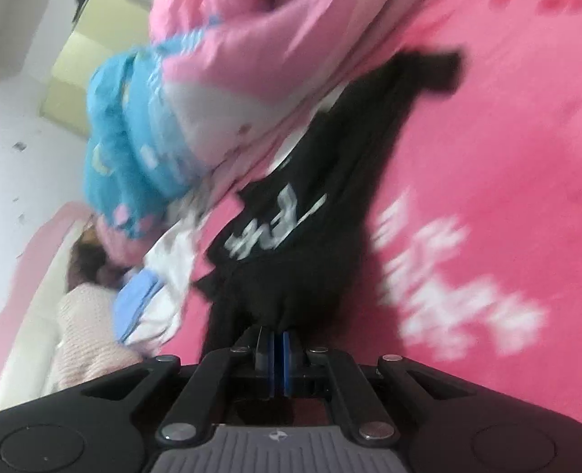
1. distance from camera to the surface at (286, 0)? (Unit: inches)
19.0
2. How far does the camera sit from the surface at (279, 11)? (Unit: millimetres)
379
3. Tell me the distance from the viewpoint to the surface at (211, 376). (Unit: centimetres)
7.7
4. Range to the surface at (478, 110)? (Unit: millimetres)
240
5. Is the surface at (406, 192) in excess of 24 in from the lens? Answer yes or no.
no
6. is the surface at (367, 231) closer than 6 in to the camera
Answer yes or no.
no
